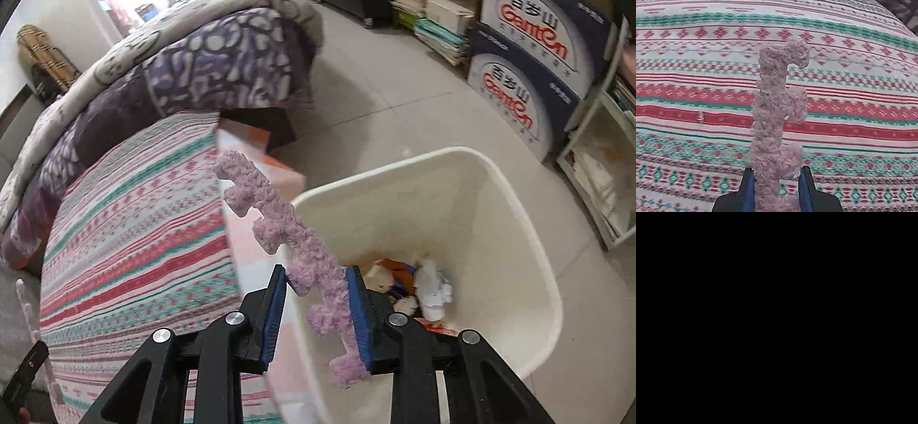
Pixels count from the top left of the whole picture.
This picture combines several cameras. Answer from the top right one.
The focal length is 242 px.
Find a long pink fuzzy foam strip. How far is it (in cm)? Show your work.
Location: (776, 132)
Edges: (749, 166), (799, 170)
Apparent span = sqrt((799 - 749)**2 + (170 - 166)**2) = 50 px
Actual span ~ 2.5 cm
Depth = focal length * actual span / apparent span = 242 * 2.5 / 50 = 12.1 cm
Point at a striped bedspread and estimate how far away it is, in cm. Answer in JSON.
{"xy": [645, 132], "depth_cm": 23.4}
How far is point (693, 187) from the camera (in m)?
0.212
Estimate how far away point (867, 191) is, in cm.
21.8
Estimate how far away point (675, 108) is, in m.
0.250
